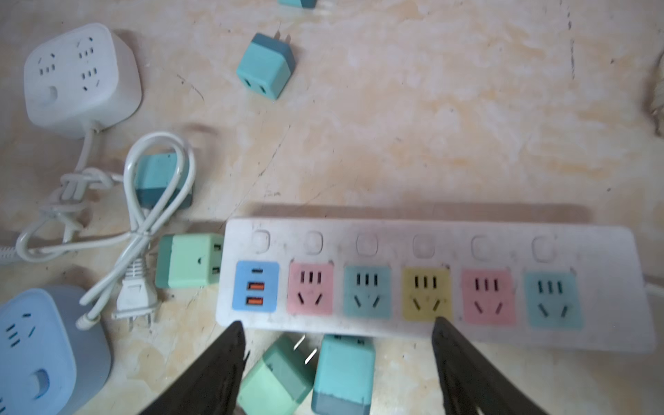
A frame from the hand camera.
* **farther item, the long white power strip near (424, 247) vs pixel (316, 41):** pixel (316, 41)
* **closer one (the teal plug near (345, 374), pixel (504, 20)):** the teal plug near (345, 374)
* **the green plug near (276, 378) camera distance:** 17 cm
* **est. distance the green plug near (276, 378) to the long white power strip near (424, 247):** 14 cm
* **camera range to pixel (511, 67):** 23 cm
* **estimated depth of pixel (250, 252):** 18 cm
